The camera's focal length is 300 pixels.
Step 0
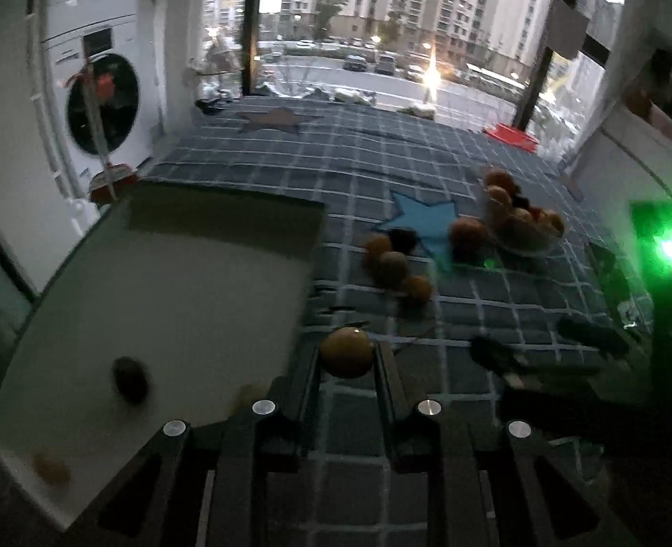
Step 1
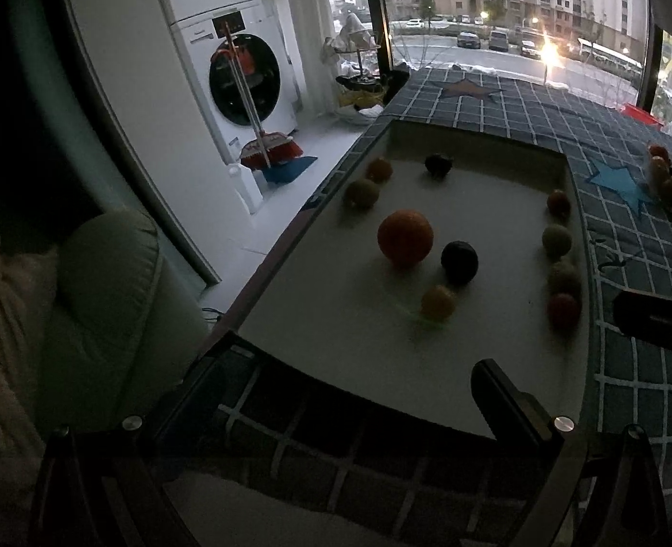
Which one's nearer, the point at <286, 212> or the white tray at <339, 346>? Pretty sure it's the white tray at <339, 346>.
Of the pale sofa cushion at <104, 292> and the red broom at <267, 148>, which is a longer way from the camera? The red broom lies farther out.
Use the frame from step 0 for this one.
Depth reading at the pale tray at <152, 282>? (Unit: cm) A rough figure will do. Looks like 21 centimetres.
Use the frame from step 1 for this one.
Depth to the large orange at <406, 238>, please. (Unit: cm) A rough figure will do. Approximately 19 centimetres.
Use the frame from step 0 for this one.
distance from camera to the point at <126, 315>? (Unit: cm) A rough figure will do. 18 centimetres.
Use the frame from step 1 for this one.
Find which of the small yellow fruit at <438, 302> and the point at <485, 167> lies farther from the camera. I'd go with the point at <485, 167>.
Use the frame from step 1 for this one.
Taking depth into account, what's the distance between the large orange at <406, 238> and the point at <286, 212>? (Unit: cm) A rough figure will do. The distance is about 105 centimetres.
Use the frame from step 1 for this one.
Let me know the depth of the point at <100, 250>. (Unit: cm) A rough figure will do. 43 centimetres, roughly.
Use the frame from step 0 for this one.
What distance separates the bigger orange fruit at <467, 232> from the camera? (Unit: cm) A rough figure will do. 25 centimetres from the camera.
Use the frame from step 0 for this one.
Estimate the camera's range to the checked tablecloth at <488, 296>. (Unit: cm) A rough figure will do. Roughly 24 centimetres.
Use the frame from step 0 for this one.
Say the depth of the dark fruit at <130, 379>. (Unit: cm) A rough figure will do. It's roughly 13 centimetres from the lens.
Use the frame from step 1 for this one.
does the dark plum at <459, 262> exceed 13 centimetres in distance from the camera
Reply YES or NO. YES.
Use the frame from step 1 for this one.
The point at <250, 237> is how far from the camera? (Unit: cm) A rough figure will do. The depth is 113 centimetres.
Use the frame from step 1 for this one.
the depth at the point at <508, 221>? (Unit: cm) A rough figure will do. Maybe 22 centimetres.
